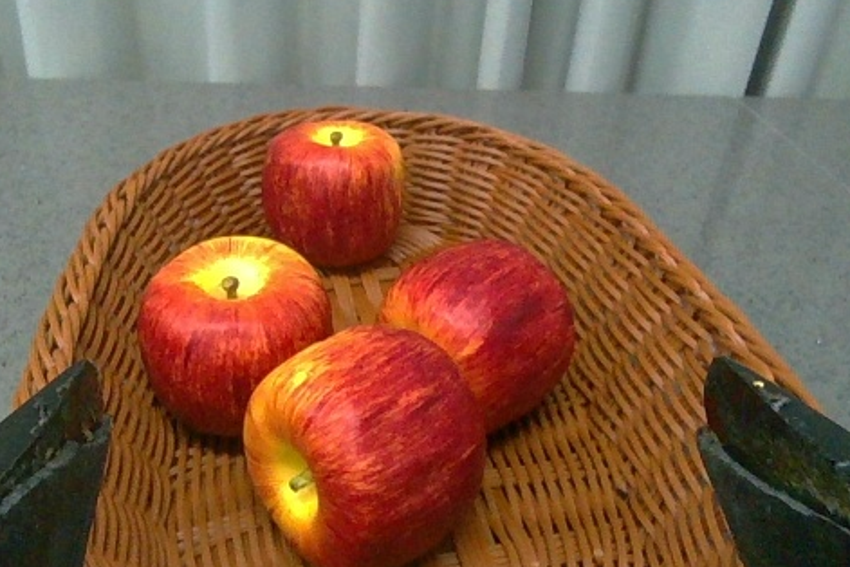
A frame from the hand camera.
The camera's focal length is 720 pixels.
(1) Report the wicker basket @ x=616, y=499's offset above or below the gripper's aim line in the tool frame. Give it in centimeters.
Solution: Down by 14.0 centimetres.
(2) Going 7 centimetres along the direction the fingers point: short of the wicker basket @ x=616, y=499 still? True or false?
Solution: True.
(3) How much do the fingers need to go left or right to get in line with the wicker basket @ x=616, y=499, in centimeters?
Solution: Right by 9.2 centimetres.
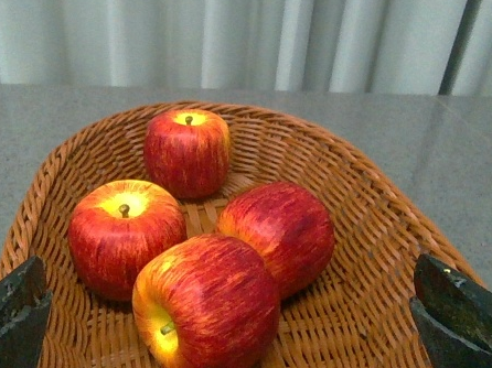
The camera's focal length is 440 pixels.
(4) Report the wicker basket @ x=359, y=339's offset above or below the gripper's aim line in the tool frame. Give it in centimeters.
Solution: Down by 13.9 centimetres.
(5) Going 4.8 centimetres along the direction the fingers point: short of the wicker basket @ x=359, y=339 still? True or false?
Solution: True.
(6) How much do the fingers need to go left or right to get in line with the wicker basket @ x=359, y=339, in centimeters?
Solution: Right by 9.1 centimetres.
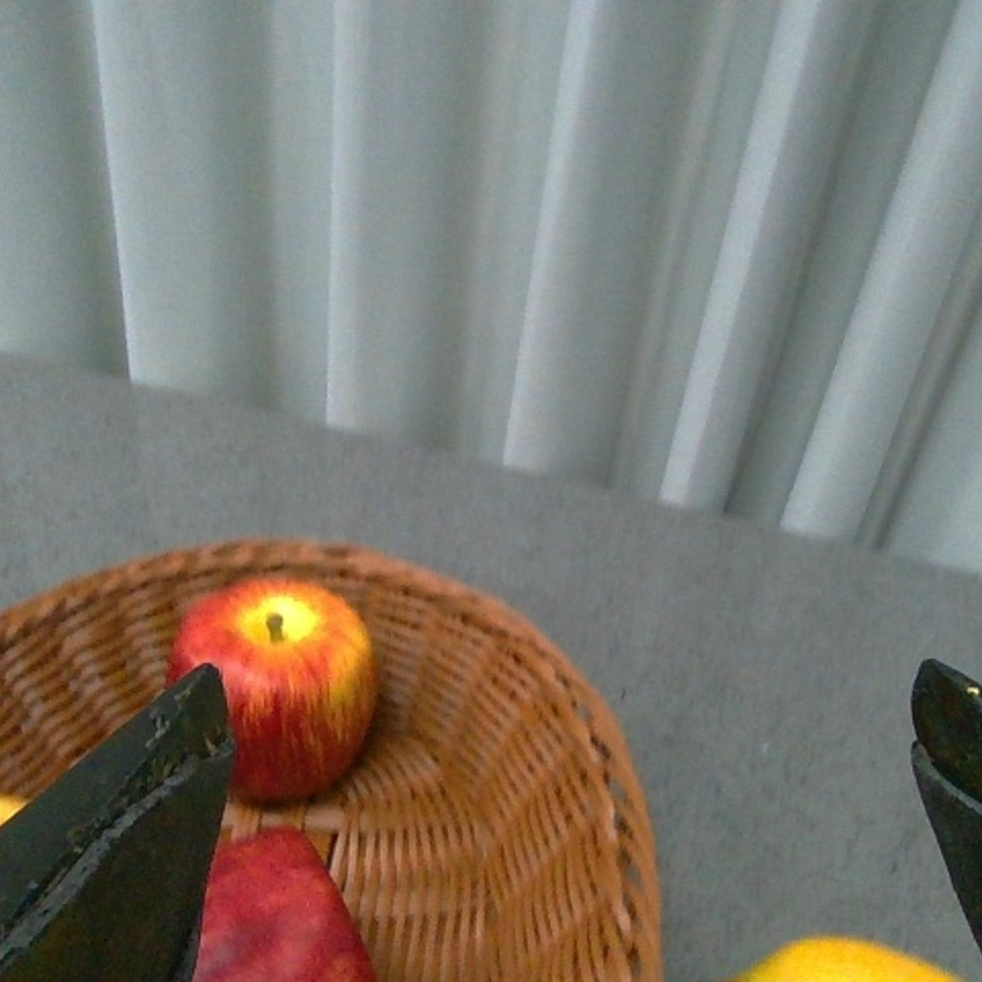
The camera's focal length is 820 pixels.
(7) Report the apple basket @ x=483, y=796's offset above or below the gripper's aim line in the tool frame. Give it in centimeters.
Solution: Down by 16.6 centimetres.
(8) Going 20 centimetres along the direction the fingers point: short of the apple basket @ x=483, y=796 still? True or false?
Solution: False.
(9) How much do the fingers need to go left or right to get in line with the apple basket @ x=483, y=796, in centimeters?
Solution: Left by 0.8 centimetres.
